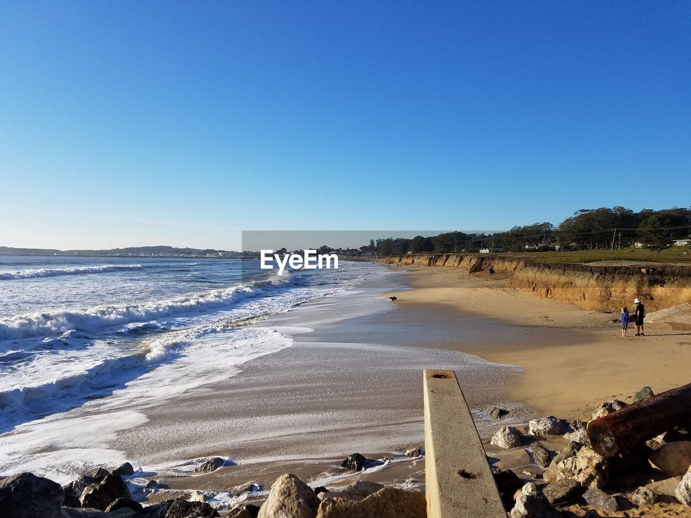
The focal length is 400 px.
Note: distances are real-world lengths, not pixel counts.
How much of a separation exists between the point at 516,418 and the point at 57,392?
25.4ft

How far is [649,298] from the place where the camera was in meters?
14.2

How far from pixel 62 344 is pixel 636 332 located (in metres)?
15.7

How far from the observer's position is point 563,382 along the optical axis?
714cm

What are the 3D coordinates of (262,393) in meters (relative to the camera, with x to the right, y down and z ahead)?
(-1.47, 2.38, 7.18)

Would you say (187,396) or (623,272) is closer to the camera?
(187,396)

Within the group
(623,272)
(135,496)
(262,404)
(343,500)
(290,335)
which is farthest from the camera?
(623,272)

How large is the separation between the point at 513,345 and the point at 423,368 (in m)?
3.62

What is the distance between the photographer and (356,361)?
9164 mm

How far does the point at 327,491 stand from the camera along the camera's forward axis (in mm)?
3162

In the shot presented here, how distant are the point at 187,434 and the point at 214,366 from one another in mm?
3712

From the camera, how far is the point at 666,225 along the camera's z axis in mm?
55969

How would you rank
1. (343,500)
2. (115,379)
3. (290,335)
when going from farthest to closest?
1. (290,335)
2. (115,379)
3. (343,500)

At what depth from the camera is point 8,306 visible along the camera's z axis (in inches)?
699

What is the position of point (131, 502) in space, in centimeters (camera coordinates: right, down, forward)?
(-188, 214, 356)

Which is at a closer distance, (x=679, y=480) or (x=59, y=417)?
(x=679, y=480)

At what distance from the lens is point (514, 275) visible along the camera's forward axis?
25.9 meters

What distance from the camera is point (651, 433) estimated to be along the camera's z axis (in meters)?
3.53

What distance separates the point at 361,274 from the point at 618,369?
51.8 metres

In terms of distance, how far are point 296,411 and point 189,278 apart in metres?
36.4

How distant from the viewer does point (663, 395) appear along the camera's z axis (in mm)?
3785

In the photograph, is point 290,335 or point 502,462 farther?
point 290,335

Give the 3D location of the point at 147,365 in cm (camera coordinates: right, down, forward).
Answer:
(-457, 245, 935)
